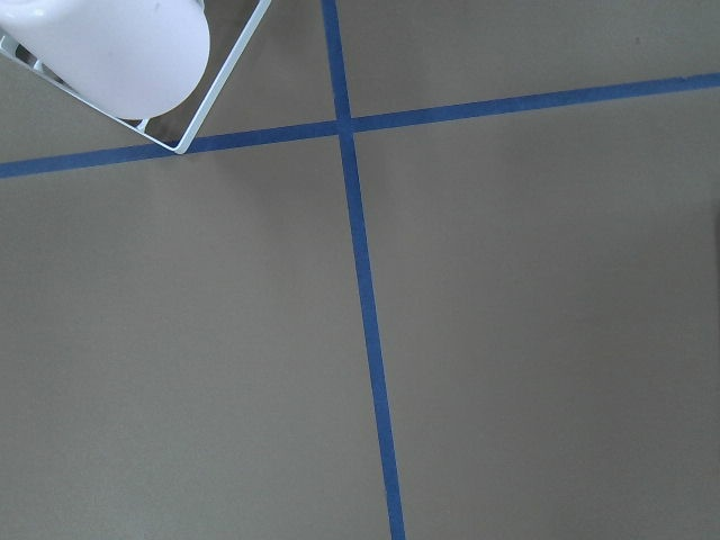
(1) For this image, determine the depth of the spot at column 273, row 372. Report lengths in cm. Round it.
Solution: The spot at column 273, row 372 sits about 35 centimetres away.
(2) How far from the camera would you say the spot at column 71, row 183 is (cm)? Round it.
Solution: 34 centimetres or so.
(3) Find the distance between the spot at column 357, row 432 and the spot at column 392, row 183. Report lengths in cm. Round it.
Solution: Around 17 centimetres, point to point.
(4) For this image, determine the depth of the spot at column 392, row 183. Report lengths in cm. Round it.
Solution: Its depth is about 34 centimetres.
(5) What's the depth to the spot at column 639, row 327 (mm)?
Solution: 349 millimetres or so.
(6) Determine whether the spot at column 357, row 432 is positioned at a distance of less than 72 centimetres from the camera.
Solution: Yes.
